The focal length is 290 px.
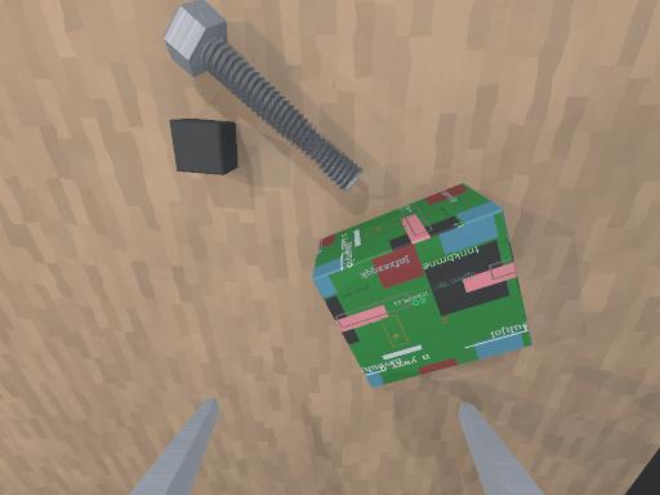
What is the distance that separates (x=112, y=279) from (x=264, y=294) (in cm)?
10.7

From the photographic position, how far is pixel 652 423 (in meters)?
0.242

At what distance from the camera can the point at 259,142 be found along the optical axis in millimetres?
161

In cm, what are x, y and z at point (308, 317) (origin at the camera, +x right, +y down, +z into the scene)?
(-1.5, 5.0, 21.1)

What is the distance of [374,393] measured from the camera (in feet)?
0.794

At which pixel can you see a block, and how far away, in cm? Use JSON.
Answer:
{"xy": [204, 146], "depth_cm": 14.1}

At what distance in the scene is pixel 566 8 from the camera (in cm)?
13.1

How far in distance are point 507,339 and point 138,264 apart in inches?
9.00

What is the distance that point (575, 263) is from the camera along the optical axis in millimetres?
184

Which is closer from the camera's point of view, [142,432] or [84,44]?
[84,44]

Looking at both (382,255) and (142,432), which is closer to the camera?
(382,255)

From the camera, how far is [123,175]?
17.3 cm

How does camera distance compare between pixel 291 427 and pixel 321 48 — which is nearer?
pixel 321 48

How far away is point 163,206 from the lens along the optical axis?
18.0 cm

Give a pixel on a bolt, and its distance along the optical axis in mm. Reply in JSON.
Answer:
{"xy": [206, 49], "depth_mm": 127}

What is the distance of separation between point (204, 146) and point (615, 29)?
0.643 feet

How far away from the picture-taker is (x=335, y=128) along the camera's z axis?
6.16 inches

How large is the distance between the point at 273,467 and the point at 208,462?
0.066 metres

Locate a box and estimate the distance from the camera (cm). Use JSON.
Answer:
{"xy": [424, 286], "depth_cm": 14.0}

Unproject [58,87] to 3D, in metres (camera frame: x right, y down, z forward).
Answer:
(-0.142, -0.084, 0.154)
